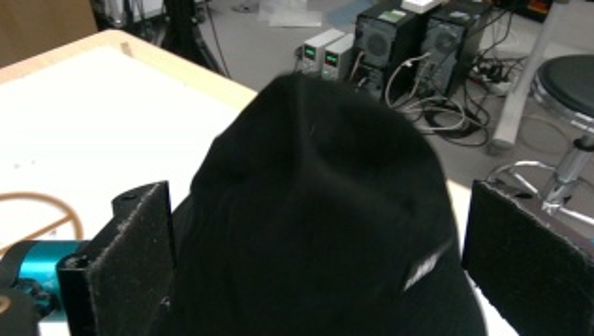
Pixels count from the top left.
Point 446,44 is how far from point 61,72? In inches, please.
55

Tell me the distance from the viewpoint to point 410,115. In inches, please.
66

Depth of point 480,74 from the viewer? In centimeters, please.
188

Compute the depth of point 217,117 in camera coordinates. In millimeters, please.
494

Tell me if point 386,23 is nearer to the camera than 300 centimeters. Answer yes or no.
yes

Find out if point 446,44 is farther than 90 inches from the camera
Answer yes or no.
no

